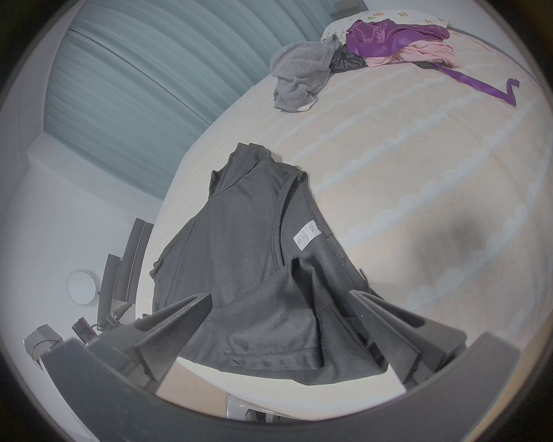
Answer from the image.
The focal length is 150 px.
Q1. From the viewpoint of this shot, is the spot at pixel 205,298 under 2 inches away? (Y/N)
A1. N

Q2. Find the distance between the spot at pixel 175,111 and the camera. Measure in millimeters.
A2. 1098 millimeters

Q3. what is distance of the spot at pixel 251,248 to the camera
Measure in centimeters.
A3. 20.1 centimeters

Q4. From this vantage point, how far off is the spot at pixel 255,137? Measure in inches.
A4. 14.0 inches

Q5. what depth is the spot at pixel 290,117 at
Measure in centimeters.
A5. 29.7 centimeters

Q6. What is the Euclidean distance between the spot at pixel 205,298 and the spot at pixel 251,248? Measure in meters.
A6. 0.120 meters

